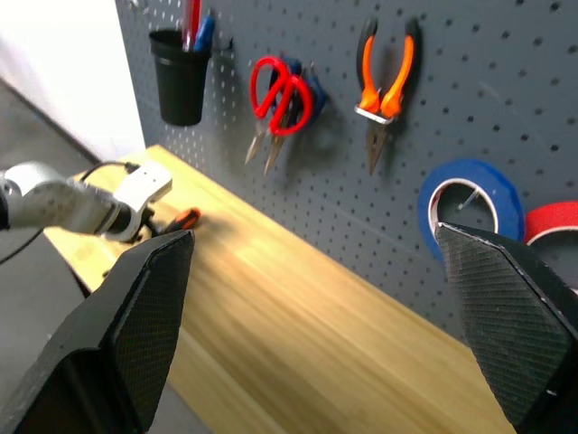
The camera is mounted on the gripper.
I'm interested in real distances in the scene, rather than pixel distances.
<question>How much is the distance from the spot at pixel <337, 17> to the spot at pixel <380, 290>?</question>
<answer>14.6 inches</answer>
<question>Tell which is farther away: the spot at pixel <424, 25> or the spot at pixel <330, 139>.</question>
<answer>the spot at pixel <330, 139></answer>
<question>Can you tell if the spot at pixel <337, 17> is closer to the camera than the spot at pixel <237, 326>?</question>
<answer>yep</answer>
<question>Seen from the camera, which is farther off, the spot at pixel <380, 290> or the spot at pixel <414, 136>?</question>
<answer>the spot at pixel <380, 290></answer>
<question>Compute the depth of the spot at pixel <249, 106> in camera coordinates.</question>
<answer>21.3 inches</answer>
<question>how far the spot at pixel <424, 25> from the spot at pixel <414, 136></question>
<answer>4.2 inches</answer>
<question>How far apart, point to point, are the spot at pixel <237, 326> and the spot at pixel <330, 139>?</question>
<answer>10.9 inches</answer>
